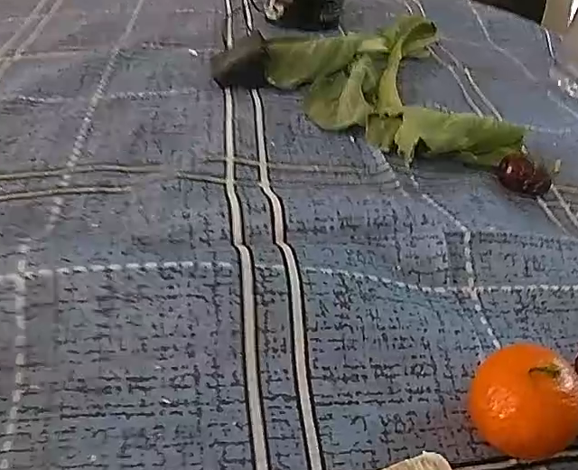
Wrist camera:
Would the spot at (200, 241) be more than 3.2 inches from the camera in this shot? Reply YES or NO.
YES
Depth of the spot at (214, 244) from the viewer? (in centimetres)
18.0 centimetres.
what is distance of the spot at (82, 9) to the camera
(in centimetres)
Approximately 39.1 centimetres.
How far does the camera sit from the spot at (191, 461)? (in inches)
5.3 inches, roughly.
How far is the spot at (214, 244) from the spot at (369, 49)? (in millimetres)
Roughly 220 millimetres.
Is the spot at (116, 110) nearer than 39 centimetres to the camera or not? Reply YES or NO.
YES
